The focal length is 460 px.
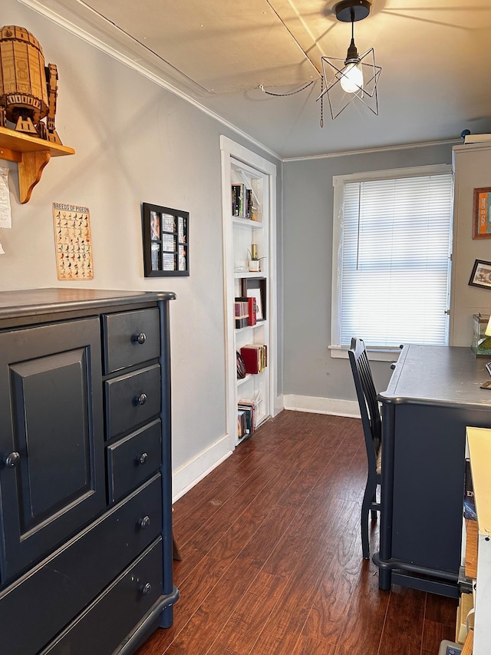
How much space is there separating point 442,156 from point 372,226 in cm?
77

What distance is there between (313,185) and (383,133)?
842 millimetres

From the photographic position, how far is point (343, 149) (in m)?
3.96

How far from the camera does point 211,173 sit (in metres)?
3.04

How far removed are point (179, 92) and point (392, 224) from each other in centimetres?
218

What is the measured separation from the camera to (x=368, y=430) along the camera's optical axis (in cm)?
209

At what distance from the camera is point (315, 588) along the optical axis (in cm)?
198

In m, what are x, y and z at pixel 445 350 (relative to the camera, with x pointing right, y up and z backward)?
(1.29, -0.15, -2.96)

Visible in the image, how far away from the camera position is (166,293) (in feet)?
5.23

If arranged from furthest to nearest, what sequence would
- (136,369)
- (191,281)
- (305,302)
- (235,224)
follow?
(305,302), (235,224), (191,281), (136,369)

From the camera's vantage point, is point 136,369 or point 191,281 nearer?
point 136,369

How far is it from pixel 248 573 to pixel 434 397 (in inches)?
45.2

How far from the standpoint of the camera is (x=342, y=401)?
432 cm

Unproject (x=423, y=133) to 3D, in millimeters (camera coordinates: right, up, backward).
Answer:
(1360, 1486, -3506)

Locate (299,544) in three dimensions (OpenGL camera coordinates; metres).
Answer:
(0.27, -1.09, -2.30)

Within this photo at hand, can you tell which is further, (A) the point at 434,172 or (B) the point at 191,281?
(A) the point at 434,172

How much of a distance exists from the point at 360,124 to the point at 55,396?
9.73ft

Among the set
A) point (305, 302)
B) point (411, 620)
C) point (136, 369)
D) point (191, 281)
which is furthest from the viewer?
point (305, 302)

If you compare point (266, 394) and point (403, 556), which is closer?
point (403, 556)

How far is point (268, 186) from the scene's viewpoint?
13.3 ft

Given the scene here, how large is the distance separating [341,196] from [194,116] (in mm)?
1758

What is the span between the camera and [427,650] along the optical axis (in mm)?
1647

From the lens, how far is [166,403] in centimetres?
166
